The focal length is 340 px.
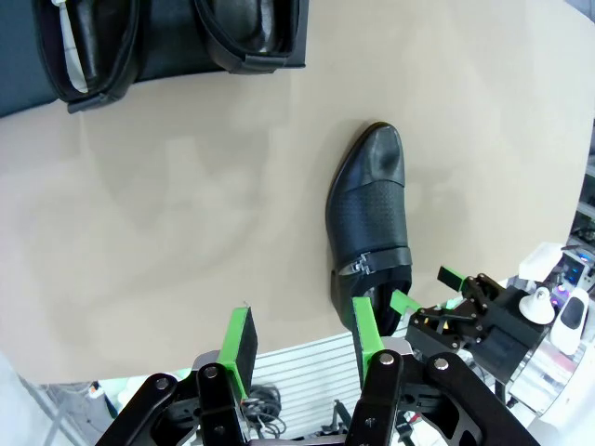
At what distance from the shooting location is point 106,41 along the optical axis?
18.3 centimetres

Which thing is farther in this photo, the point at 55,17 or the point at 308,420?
the point at 308,420

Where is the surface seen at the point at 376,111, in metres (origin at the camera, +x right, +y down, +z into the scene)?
(0.095, -0.140, 0.385)

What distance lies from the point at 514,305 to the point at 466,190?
0.804 ft

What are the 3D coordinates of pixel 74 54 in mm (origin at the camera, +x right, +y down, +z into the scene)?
(-160, -124, 180)

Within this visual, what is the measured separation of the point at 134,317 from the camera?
0.396 m

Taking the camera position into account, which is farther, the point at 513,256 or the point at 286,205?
the point at 513,256

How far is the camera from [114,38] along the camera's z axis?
185 mm

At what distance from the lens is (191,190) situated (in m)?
0.357

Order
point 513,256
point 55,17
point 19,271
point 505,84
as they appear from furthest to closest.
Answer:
point 513,256, point 505,84, point 19,271, point 55,17

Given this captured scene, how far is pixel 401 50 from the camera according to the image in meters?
0.360

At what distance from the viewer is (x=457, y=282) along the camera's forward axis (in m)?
0.400

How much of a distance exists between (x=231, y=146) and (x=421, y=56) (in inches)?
10.31

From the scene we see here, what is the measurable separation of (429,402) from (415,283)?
1.529ft

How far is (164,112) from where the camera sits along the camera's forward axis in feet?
1.025

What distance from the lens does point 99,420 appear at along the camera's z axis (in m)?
1.573

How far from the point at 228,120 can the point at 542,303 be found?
368 mm

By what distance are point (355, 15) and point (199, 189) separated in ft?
0.870

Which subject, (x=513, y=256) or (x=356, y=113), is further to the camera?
(x=513, y=256)

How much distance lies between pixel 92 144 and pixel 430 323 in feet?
1.313

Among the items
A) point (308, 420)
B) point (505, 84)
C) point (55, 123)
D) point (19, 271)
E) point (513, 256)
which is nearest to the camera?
point (55, 123)

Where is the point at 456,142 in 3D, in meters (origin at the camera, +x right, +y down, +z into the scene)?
(0.228, -0.123, 0.441)

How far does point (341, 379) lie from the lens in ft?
2.651
